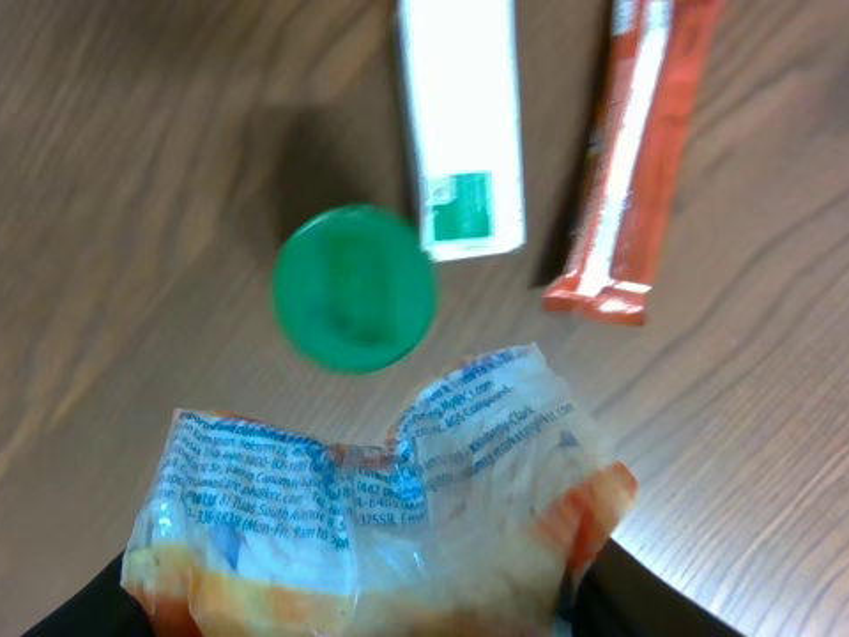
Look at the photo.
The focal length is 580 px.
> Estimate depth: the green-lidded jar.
0.224 m
